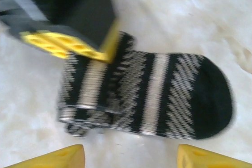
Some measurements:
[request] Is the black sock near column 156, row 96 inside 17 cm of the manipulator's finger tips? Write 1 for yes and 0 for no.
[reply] 1
